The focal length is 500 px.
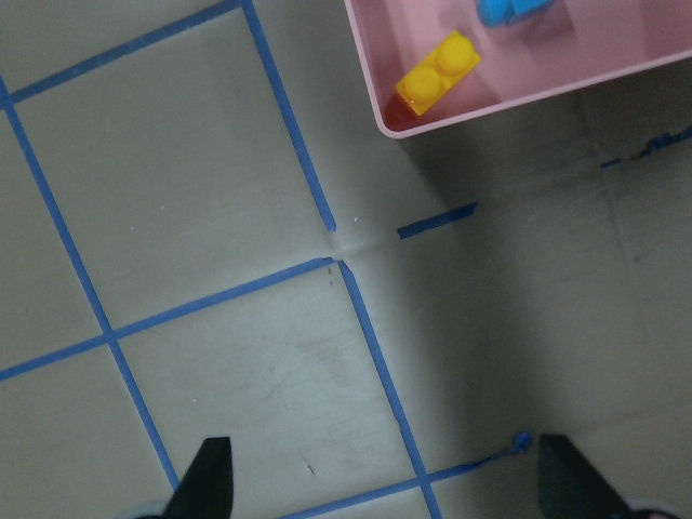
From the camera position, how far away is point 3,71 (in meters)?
0.44

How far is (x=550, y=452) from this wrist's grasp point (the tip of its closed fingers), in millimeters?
49

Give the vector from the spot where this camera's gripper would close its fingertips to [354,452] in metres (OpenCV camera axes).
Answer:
(-0.007, 0.140, 0.359)

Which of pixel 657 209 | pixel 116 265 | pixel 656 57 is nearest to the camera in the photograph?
pixel 656 57

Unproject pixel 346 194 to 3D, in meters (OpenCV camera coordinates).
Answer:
(-0.002, -0.061, 0.453)

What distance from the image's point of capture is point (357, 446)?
517 millimetres

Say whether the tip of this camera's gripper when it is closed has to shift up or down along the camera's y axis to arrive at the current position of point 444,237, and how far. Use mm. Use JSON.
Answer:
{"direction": "up", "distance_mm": 80}

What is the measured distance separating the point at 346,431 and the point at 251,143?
0.983ft

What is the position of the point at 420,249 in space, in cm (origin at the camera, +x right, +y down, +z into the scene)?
(6.6, -1.1, 46.3)

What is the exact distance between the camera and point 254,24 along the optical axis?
1.385ft

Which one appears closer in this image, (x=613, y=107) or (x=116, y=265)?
(x=613, y=107)

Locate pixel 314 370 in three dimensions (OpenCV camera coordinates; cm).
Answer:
(-3.4, 10.8, 49.8)

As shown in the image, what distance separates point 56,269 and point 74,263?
1.9 centimetres

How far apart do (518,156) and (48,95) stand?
41.9cm

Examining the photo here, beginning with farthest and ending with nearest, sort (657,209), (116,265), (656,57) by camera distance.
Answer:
(116,265)
(657,209)
(656,57)

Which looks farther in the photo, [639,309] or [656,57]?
[639,309]

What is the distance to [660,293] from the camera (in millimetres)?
464

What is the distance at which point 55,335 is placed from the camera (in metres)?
0.50

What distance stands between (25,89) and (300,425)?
405 mm

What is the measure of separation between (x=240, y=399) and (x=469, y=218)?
28.8 centimetres

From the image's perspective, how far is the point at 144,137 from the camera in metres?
0.45

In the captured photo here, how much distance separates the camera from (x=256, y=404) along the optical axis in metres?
0.51

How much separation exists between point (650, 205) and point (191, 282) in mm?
425

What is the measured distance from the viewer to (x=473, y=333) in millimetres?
481

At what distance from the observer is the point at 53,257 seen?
480 millimetres

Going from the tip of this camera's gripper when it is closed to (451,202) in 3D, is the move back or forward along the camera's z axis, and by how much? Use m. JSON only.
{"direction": "forward", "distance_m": 0.291}

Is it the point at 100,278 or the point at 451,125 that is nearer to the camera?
the point at 451,125
